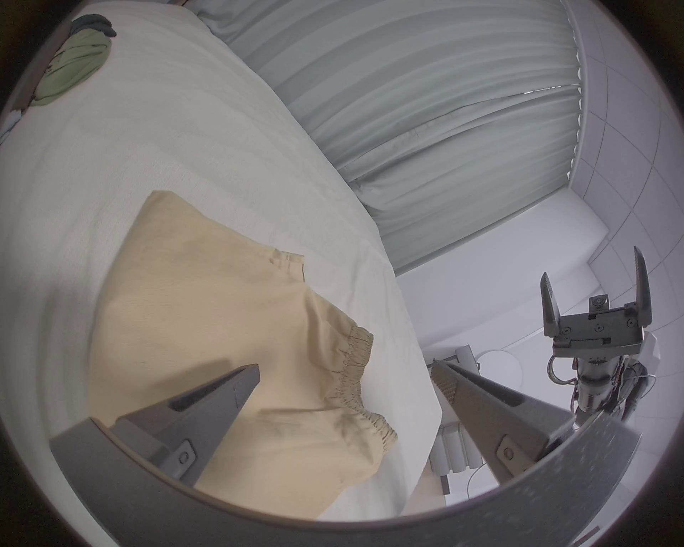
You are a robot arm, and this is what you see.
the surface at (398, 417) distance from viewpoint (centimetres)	32.6
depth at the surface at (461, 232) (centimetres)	167.3
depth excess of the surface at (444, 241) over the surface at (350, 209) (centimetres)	92.2
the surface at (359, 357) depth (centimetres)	21.3
